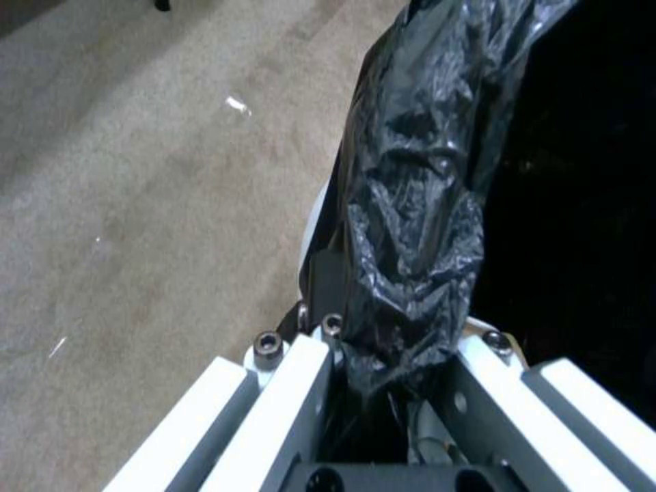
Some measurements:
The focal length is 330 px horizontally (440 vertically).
Find the distance between the surface at 179,351 and the camera.
47 centimetres
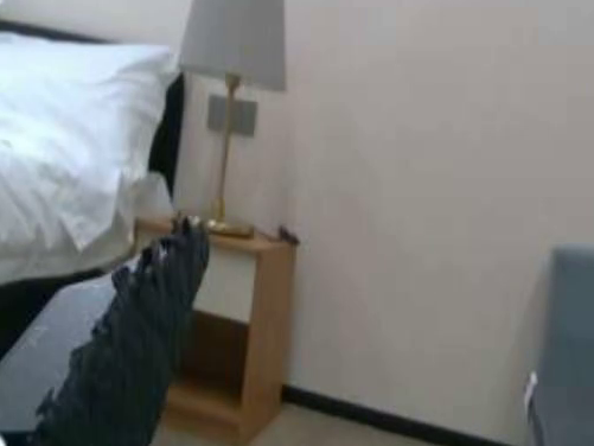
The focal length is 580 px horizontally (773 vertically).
Find the distance between the surface at 516,348 and the camera.
178 centimetres
